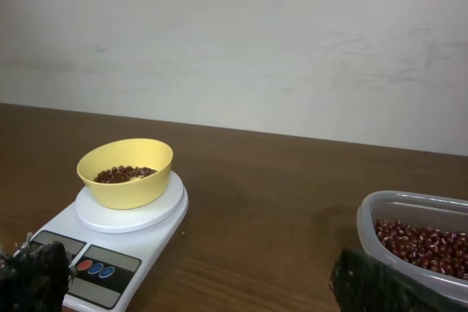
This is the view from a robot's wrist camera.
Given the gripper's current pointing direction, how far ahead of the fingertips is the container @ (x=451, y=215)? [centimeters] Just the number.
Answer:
16.0
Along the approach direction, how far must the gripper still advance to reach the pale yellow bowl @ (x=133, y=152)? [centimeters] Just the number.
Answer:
30.0
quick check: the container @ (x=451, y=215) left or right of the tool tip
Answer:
right
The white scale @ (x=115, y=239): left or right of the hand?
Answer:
left
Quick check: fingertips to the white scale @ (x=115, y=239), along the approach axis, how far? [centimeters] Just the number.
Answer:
17.8
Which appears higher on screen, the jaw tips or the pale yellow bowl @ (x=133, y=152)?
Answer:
the pale yellow bowl @ (x=133, y=152)
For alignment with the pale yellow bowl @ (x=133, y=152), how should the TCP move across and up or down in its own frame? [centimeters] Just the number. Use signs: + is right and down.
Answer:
(-10.6, 9.4)
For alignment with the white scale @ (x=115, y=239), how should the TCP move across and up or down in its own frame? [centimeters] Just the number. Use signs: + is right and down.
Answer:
(-10.2, 14.8)
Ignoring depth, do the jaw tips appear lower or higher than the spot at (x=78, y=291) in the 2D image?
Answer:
higher
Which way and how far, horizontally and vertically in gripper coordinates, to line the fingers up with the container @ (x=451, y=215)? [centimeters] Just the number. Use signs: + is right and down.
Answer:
(24.7, 10.0)
